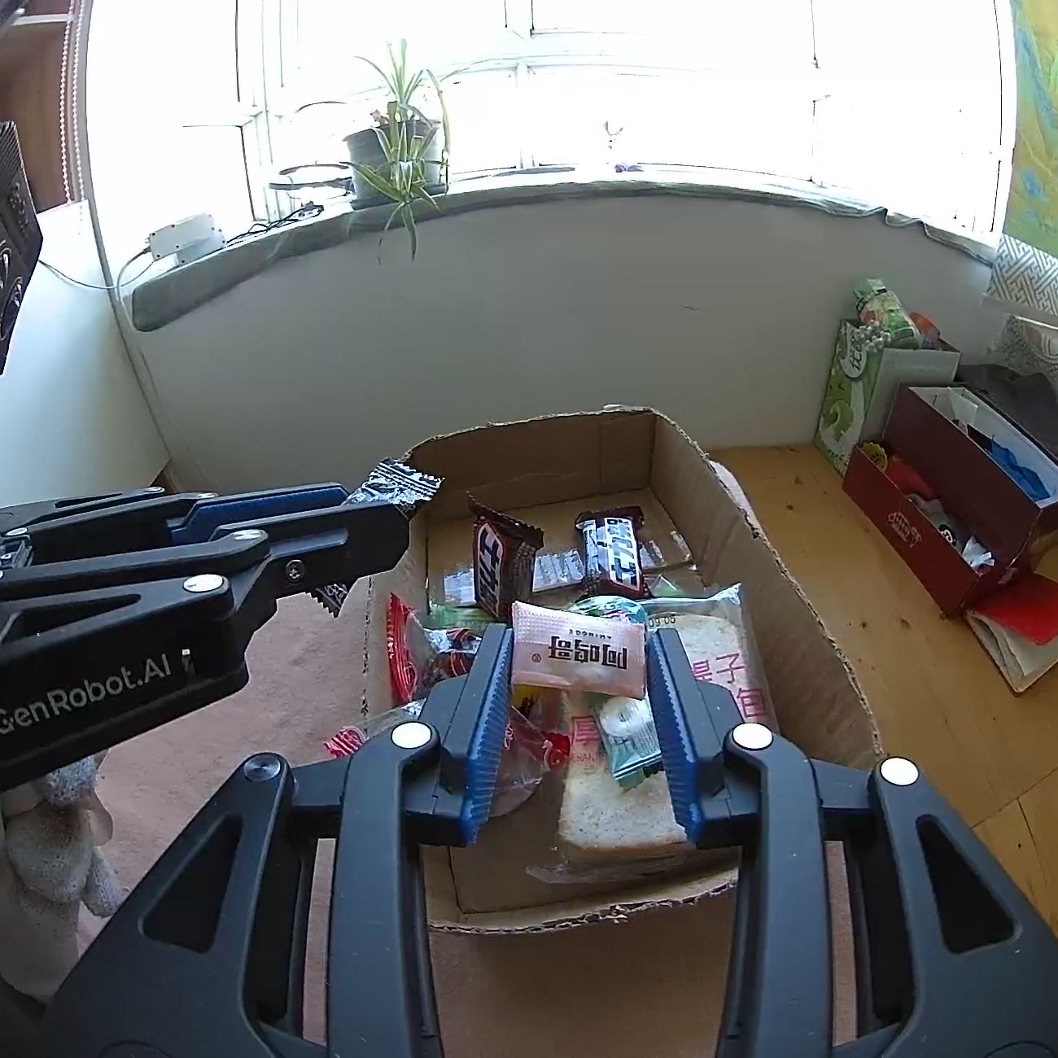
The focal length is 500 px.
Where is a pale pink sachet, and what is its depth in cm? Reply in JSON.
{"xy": [579, 657], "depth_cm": 12.1}
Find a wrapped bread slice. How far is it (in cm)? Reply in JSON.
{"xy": [623, 806], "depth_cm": 15.5}
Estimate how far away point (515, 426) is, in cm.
30.4
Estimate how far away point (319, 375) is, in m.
0.655
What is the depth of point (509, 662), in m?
0.114
